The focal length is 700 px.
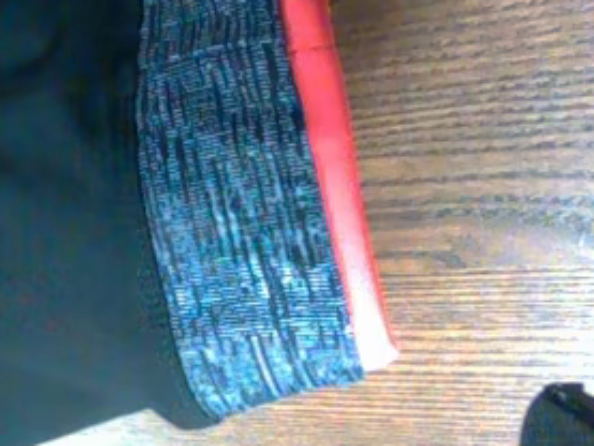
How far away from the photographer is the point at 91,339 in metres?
0.161

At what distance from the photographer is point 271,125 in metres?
0.122

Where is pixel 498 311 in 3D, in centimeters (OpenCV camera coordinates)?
(4.6, 2.0, 17.1)

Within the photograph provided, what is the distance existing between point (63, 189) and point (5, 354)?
0.172 ft

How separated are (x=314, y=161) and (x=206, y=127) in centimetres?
2.1

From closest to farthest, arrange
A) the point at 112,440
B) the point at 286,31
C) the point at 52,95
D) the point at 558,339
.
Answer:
the point at 286,31 → the point at 52,95 → the point at 558,339 → the point at 112,440

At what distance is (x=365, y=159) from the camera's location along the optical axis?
0.546 feet

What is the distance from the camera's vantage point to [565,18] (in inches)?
5.74

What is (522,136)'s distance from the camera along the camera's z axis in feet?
0.513

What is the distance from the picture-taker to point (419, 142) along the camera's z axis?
0.531 ft

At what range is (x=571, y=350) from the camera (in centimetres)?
17.0

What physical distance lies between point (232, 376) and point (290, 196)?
3.9 cm

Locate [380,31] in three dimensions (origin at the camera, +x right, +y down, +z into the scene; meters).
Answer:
(0.018, -0.043, 0.155)

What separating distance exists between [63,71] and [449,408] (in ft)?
0.408

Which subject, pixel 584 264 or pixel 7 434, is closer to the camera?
pixel 584 264

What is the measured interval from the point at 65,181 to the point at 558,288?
0.113 m

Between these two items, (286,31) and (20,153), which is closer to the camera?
(286,31)

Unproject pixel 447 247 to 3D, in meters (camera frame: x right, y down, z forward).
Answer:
(0.034, 0.005, 0.169)

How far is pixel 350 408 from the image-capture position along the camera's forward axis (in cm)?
19.1

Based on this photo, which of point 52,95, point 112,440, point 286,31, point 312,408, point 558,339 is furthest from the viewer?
point 112,440

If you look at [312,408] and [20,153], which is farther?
[312,408]

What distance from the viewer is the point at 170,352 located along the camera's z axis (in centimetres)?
13.9
